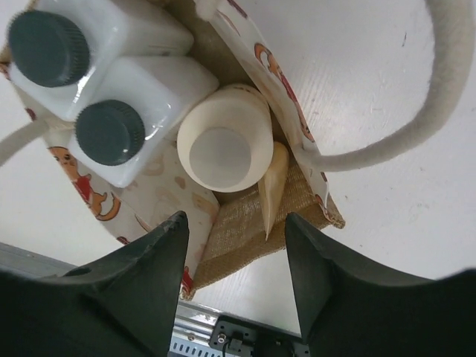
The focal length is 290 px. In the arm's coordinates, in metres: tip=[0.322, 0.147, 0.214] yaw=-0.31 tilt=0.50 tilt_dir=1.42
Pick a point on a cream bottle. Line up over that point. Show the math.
Cream bottle: at (223, 149)
Spot straight below the gripper: (242, 182)
Error right in the image ~ -0.012 m
Error up in the image ~ 0.022 m
Image right, in the arm's axes = (cos(yaw), sin(yaw)) = (cos(-0.31), sin(-0.31)) = (0.952, -0.305)
Image up, in the arm's axes = (-sin(yaw), cos(yaw)) = (0.305, 0.952)
Move = error right * image right + error up * image up = -0.012 * (0.952, -0.305) + 0.022 * (0.305, 0.952) = (-0.005, 0.025) m
New position = tip + move = (0.322, 0.147) + (-0.005, 0.025) = (0.317, 0.172) m
Length of the move = sqrt((-0.005)**2 + 0.025**2) = 0.025 m
Already lined up (within 0.02 m)? 0.025 >= 0.02, so no
